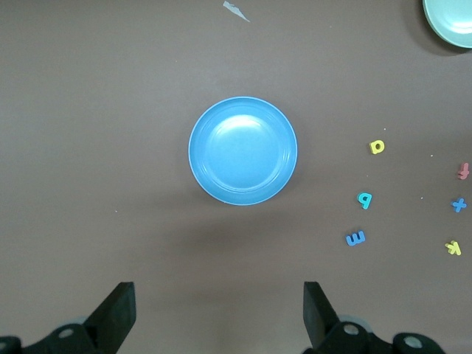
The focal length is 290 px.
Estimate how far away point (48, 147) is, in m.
0.52
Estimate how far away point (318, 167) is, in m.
0.56
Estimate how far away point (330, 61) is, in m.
0.52
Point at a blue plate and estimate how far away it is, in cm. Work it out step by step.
Location: (243, 140)
Edge pixels: (243, 96), (243, 204)
Span in pixels = 204 - 96 = 108 px
True span ≈ 19.6 cm
Distance = focal length * true span / span in pixels = 290 * 19.6 / 108 = 52.6 cm
